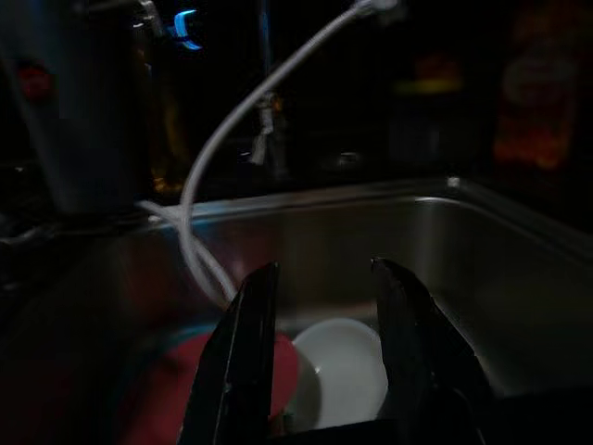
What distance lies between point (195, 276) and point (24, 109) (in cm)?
29.1

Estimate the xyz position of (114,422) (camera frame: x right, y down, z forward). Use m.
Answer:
(-0.198, 0.226, 0.406)

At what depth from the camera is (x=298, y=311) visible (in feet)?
1.770

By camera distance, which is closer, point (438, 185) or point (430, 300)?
point (430, 300)

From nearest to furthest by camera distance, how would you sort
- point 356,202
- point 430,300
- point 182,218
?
point 430,300
point 182,218
point 356,202

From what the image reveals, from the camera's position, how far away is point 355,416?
386 mm

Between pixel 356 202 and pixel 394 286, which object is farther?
pixel 356 202

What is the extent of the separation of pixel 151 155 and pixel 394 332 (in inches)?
19.84

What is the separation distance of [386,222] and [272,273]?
17.22 inches

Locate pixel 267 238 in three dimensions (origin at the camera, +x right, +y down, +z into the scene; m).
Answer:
(-0.040, 0.032, 0.517)

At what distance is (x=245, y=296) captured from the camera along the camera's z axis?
3.51 inches

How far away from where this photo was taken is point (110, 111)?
18.39 inches

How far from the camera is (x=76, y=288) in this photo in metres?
0.410

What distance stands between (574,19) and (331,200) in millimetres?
360

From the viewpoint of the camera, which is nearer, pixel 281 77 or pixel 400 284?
pixel 400 284

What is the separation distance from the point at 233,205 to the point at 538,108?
42.1 centimetres

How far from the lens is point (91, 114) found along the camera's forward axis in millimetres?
454

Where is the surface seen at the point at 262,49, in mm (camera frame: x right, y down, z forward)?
(-45, -222, 506)

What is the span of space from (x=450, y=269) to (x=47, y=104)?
53.6 centimetres

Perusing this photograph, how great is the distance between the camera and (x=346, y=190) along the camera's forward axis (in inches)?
21.01

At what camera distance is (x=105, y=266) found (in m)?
0.460

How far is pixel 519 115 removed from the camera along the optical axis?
500 mm

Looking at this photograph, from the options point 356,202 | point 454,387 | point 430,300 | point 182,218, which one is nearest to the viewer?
point 454,387
